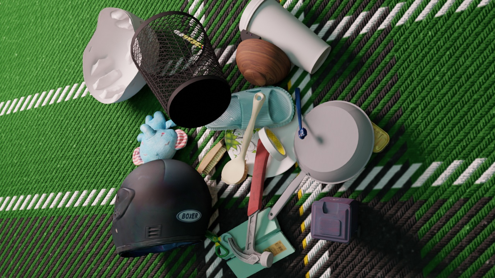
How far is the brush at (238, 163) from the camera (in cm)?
88.6
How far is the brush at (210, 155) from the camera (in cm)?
100.7
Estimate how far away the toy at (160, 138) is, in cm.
106.3
